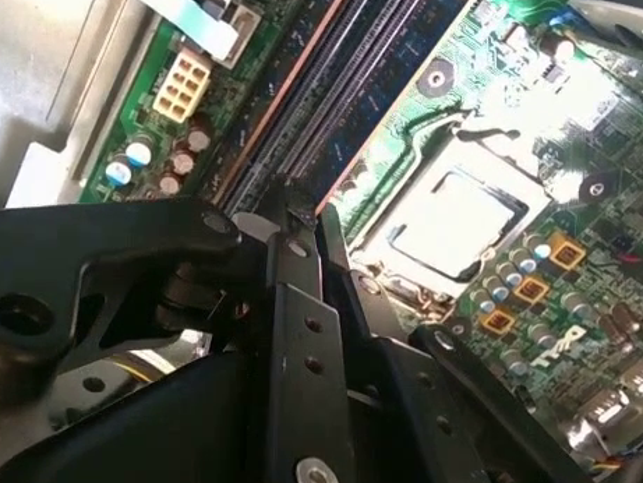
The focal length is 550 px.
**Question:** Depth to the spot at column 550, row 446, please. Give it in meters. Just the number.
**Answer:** 0.098

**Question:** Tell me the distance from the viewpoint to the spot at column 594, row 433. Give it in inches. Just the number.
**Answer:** 10.3

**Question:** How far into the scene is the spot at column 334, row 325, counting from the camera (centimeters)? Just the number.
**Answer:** 9.8

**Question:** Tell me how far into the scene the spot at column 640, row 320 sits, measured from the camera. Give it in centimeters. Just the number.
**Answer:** 24.1

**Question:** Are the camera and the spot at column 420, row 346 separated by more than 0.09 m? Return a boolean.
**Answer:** True

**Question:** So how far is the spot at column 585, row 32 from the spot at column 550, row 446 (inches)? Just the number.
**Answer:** 4.5

